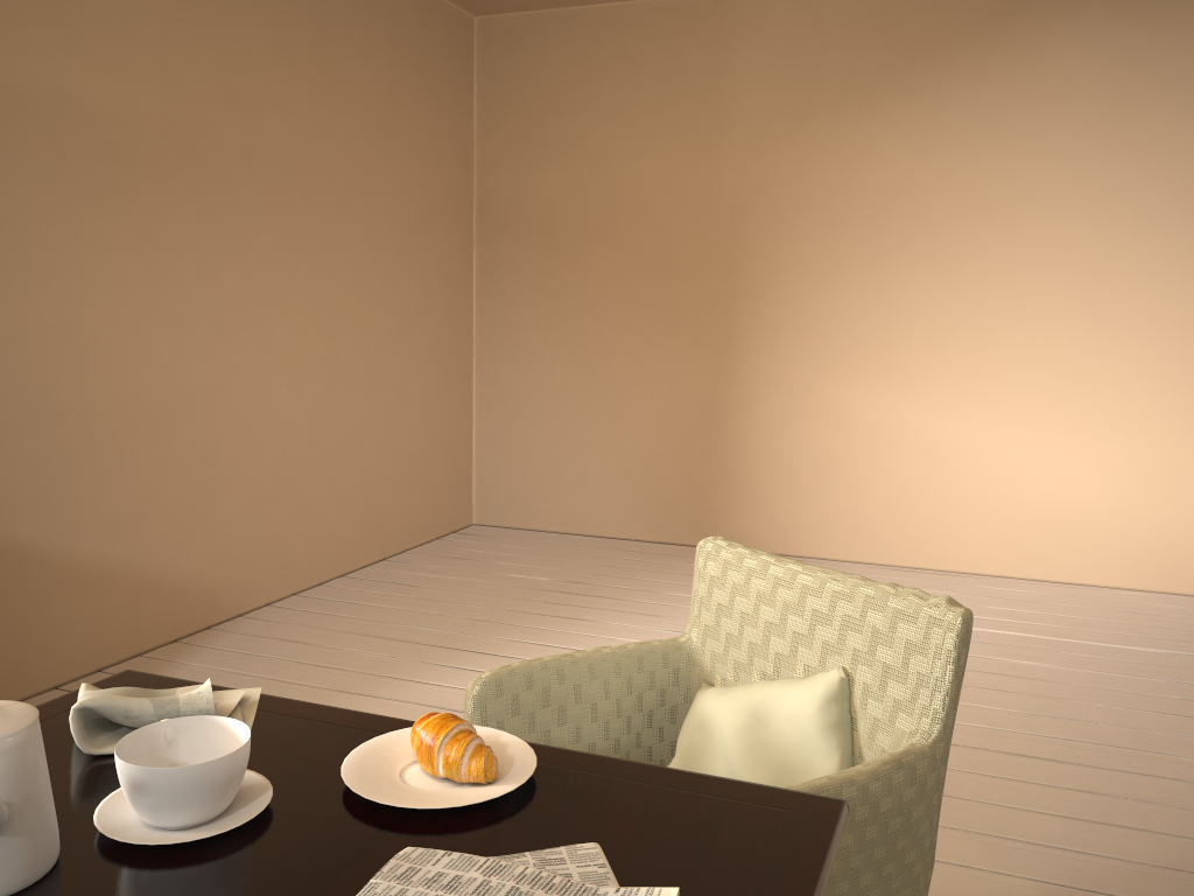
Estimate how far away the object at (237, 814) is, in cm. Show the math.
Edge pixels: (94, 824), (271, 798)
Actual size ~ 16.6 cm
Size in pixels = sqrt((271 - 94)**2 + (824 - 798)**2) = 179 px
Focal length ~ 1030 px
Depth = focal length * actual size / size in pixels = 1030 * 16.6 / 179 = 95.5 cm
